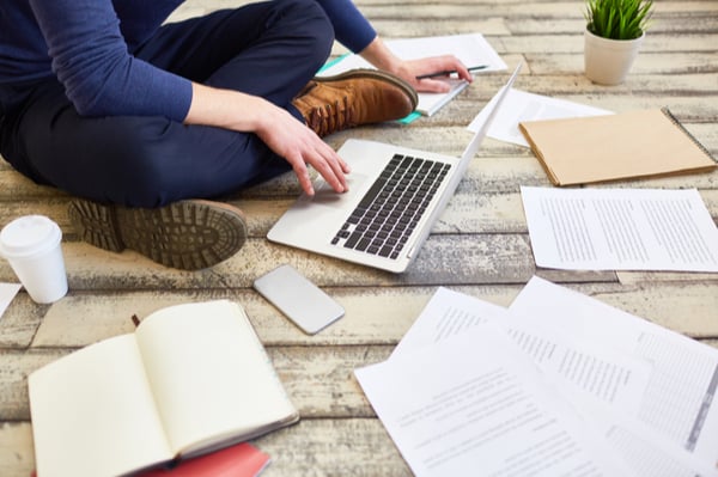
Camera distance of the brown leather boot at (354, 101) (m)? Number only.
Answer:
1.66
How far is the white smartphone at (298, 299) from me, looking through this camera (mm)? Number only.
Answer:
1358
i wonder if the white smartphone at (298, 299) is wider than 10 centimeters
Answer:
No.
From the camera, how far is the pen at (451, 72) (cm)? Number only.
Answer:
182
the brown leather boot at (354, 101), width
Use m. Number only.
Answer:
0.09
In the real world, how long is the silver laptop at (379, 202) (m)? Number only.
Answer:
0.43
